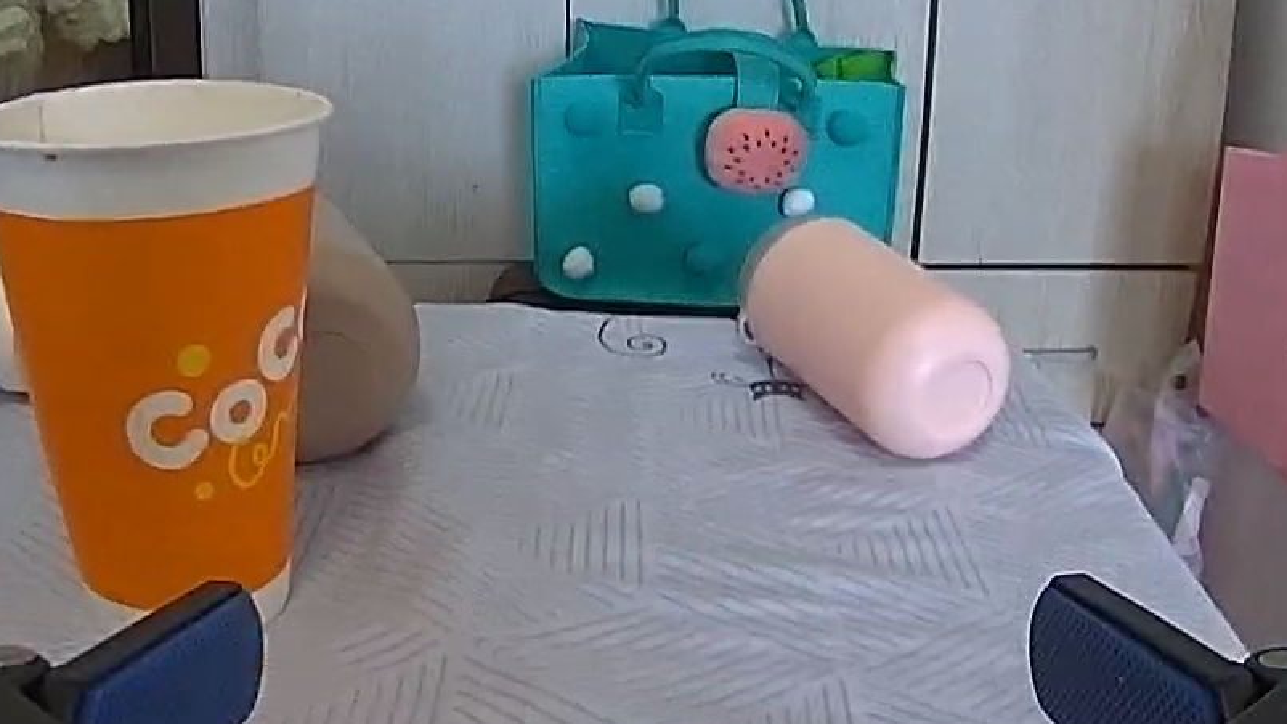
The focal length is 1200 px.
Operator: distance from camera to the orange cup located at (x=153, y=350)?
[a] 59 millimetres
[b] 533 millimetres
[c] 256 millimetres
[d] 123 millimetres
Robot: c
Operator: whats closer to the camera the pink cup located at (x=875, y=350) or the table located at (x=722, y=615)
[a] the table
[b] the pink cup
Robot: a
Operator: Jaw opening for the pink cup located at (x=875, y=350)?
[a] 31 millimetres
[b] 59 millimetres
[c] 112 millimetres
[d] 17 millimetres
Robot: b
